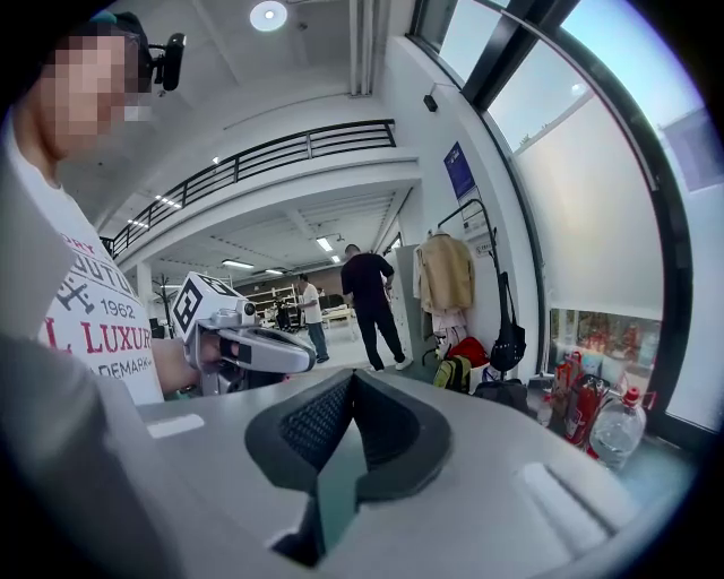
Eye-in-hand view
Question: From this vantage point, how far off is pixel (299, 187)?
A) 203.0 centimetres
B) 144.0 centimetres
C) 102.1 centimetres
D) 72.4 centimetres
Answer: A)

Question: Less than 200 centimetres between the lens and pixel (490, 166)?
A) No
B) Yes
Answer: B)

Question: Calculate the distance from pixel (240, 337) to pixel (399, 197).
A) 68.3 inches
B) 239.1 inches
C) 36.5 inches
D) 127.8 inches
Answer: D)

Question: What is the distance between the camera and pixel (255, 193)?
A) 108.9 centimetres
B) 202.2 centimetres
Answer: B)

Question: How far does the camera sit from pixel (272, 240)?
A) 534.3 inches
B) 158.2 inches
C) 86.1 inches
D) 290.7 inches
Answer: B)

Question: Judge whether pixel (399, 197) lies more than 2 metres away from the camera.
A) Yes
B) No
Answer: A)

